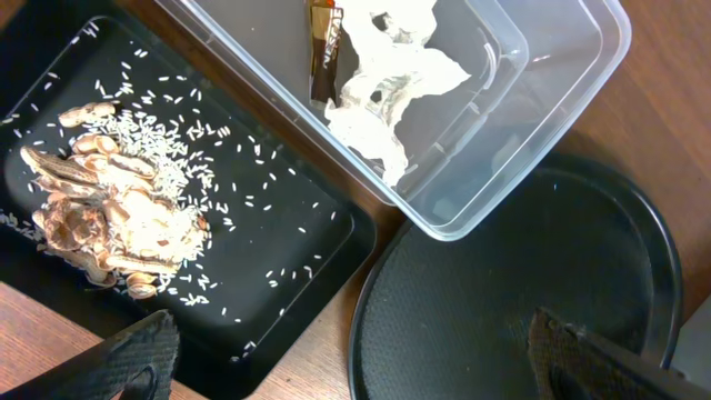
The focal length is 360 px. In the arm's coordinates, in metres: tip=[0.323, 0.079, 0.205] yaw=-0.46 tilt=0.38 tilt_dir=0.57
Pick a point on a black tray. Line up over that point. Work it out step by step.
Black tray: pixel (268, 246)
Where the gripper would land: (304, 207)
Gap right in the picture ≈ -0.030 m
Gap up in the picture ≈ -0.033 m
Picture right, in the arm's axes = (cos(yaw), sin(yaw)) = (cos(-0.46), sin(-0.46)) = (0.896, -0.444)
Picture up, in the arm's axes = (-sin(yaw), cos(yaw)) = (0.444, 0.896)
Move = gap right · picture right + gap up · picture up = -0.030 · (0.896, -0.444) + (-0.033) · (0.444, 0.896) = (-0.042, -0.016) m
Target = tip + move = (0.323, 0.079) + (-0.042, -0.016) = (0.281, 0.063) m
Length of the move = √((-0.042)² + (-0.016)²) = 0.045 m
Lined up already (within 0.02 m)? 0.045 ≥ 0.02, so no
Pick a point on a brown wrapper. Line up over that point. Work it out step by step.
Brown wrapper: pixel (322, 78)
Where the gripper would land: (304, 207)
Gap right in the picture ≈ 0.012 m
Gap up in the picture ≈ 0.098 m
Picture right, in the arm's axes = (cos(yaw), sin(yaw)) = (cos(-0.46), sin(-0.46)) = (0.896, -0.444)
Picture up, in the arm's axes = (-sin(yaw), cos(yaw)) = (0.444, 0.896)
Move = gap right · picture right + gap up · picture up = 0.012 · (0.896, -0.444) + 0.098 · (0.444, 0.896) = (0.054, 0.082) m
Target = tip + move = (0.323, 0.079) + (0.054, 0.082) = (0.377, 0.161) m
Length of the move = √(0.054² + 0.082²) = 0.098 m
Lined up already (within 0.02 m)? 0.098 ≥ 0.02, so no
